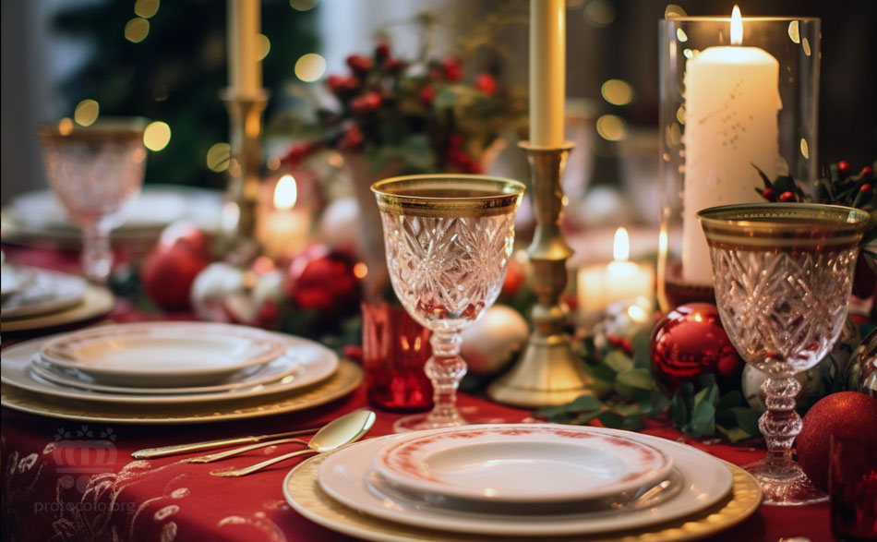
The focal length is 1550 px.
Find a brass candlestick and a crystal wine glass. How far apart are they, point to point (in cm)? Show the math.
Brass candlestick: pixel (548, 284), depth ≈ 122.5 cm
Crystal wine glass: pixel (783, 311), depth ≈ 98.1 cm
Gap across the image ≈ 13.2 cm
Depth gap = 122.5 - 98.1 = 24.4 cm
Total distance = sqrt(gap across the image^2 + depth gap^2) = sqrt(13.2^2 + 24.4^2) = 27.7 cm
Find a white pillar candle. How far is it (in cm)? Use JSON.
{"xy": [726, 136], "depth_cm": 117.0}
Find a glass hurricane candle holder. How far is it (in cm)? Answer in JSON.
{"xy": [729, 127], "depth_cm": 116.9}
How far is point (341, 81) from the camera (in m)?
1.413
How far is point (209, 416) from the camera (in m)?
1.116
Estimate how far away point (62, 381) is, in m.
1.153
